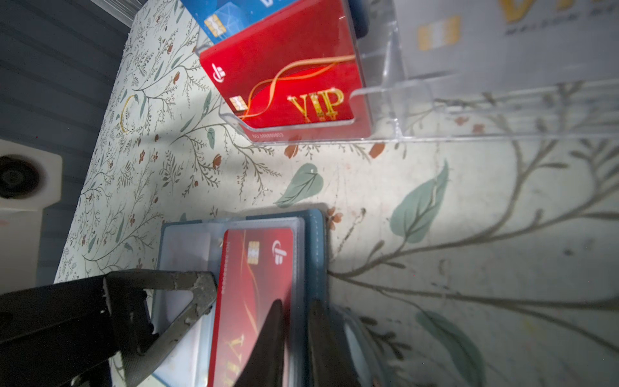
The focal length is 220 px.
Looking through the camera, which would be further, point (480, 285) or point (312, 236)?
point (312, 236)

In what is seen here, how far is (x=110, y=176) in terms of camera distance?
1.141 ft

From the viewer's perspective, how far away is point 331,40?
0.258 ft

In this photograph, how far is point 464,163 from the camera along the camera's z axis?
82 mm

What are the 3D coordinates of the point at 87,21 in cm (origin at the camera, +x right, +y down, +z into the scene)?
(-47.0, -35.1, 48.3)

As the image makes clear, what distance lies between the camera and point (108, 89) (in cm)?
51.4

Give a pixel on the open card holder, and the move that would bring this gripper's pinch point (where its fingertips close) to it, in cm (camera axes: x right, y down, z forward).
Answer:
[317,240], offset (1.0, -2.7, 1.1)

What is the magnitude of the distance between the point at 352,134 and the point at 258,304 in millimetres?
90

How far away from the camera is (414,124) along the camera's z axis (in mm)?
95

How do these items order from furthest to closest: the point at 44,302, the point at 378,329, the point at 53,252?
the point at 53,252, the point at 44,302, the point at 378,329

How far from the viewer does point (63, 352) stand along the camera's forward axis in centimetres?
11.8

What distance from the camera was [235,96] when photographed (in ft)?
0.41

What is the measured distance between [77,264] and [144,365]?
353 mm

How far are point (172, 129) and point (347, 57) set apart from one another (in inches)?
9.03

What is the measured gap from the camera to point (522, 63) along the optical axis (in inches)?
2.65

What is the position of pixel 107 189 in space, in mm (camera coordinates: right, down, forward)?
(-304, 0, 345)

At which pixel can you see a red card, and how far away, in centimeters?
[257,267], 11.1 centimeters

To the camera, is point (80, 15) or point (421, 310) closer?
point (421, 310)

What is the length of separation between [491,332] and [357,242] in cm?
5.0
